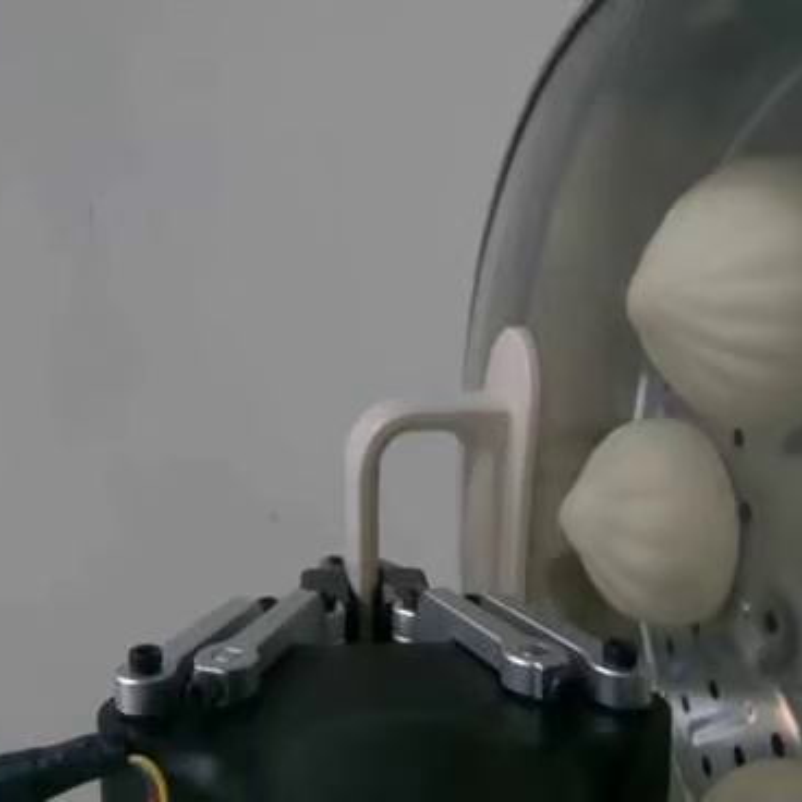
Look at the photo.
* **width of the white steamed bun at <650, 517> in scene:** 5.8 cm.
